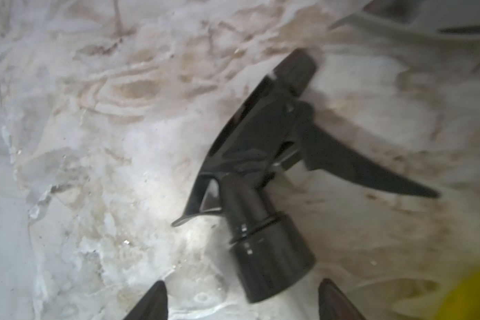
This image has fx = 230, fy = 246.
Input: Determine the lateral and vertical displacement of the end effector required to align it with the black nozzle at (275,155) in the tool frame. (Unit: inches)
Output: Go 0.5 inches right and 1.8 inches up.
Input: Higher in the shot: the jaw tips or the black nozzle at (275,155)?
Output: The black nozzle at (275,155) is higher in the shot.
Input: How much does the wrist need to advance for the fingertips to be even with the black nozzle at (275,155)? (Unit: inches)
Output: 1.0 inches.
